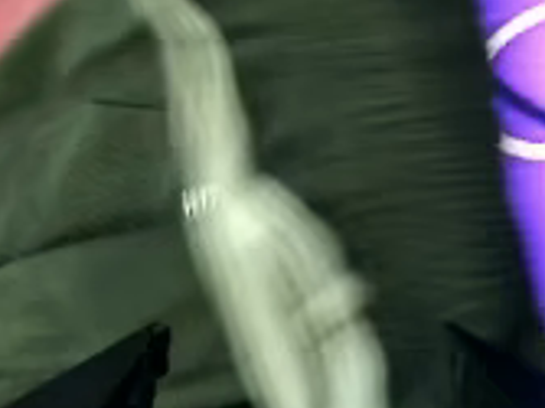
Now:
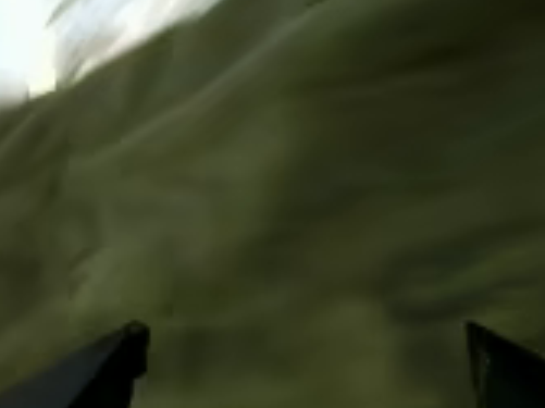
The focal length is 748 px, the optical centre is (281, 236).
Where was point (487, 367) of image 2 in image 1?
on the gripper
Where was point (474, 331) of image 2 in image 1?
on the gripper
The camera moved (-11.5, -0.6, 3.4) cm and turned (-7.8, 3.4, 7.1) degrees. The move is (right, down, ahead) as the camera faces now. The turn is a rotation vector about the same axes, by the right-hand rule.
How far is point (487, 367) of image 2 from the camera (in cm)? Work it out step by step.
Match in image 1: it moves with the camera, so can't triangulate
Estimated depth ~ 15.1 cm
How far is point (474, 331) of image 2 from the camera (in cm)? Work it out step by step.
Match in image 1: it moves with the camera, so can't triangulate
Estimated depth ~ 16.3 cm
